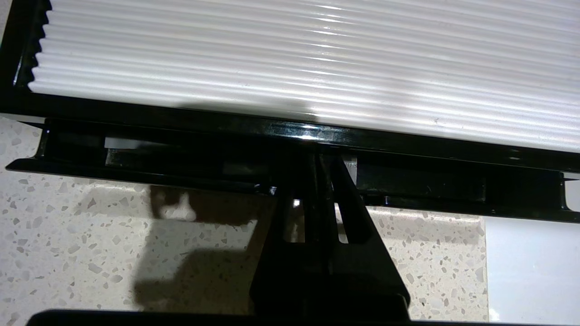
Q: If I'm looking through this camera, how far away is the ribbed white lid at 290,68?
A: About 97 millimetres.
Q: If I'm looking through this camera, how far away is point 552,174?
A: About 115 millimetres.
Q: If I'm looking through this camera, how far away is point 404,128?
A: About 97 millimetres.
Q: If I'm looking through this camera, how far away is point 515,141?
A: About 101 millimetres.
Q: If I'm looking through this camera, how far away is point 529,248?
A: About 320 millimetres.
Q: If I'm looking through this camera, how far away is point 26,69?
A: About 92 millimetres.
